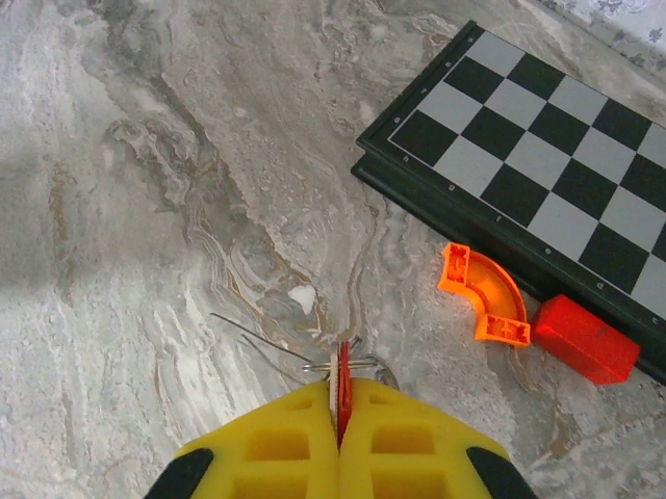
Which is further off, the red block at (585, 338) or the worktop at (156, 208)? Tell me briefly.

the worktop

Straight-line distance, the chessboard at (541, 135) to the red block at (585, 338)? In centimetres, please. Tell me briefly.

Roughly 15.8 cm in a straight line.

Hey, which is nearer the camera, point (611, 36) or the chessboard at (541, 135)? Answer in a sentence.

The chessboard at (541, 135) is closest.

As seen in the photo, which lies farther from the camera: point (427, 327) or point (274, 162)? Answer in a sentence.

Point (274, 162) lies farther out.

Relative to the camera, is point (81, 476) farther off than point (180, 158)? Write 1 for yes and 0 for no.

0

